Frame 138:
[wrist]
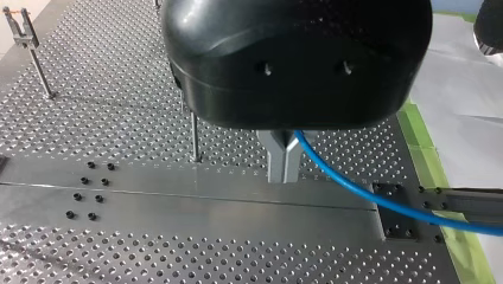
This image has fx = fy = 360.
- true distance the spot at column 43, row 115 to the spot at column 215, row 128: 29.7 centimetres
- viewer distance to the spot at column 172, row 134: 62.6 centimetres
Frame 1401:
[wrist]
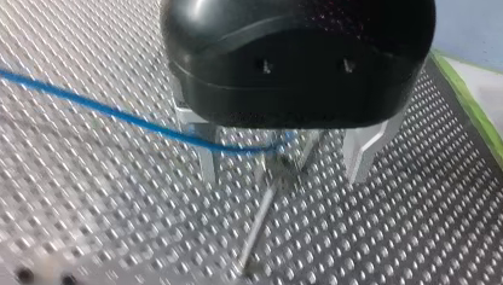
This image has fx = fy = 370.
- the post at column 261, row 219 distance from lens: 26.5 centimetres
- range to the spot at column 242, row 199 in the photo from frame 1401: 36.3 centimetres
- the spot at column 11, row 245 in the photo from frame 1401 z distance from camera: 27.4 centimetres
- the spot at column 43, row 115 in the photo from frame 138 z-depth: 62.8 centimetres
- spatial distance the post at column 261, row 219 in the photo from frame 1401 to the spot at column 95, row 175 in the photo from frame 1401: 17.1 centimetres
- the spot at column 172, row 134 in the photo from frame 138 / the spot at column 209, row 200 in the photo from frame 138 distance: 15.2 centimetres
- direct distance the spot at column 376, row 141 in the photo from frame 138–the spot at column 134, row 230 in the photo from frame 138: 44.0 centimetres
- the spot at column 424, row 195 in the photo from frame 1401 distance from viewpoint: 44.2 centimetres
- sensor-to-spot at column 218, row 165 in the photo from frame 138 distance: 58.9 centimetres
